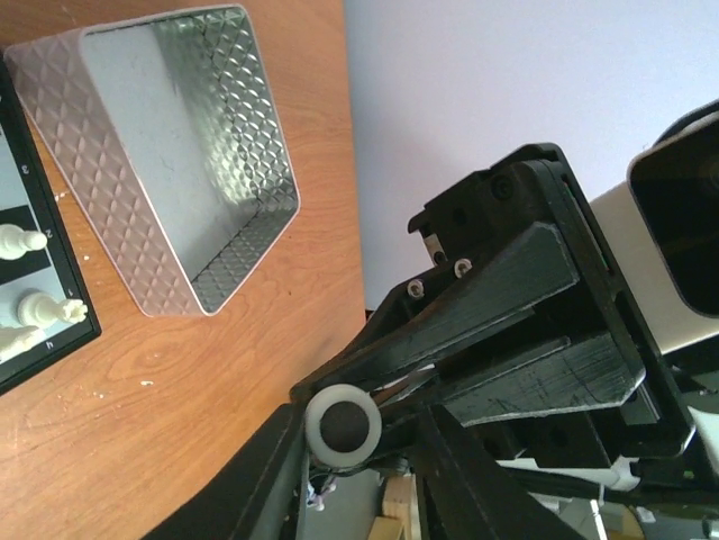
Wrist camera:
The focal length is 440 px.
closer to fingertips, the cream-white pawn located at (x=28, y=336) vs the white pawn located at (x=16, y=241): the cream-white pawn
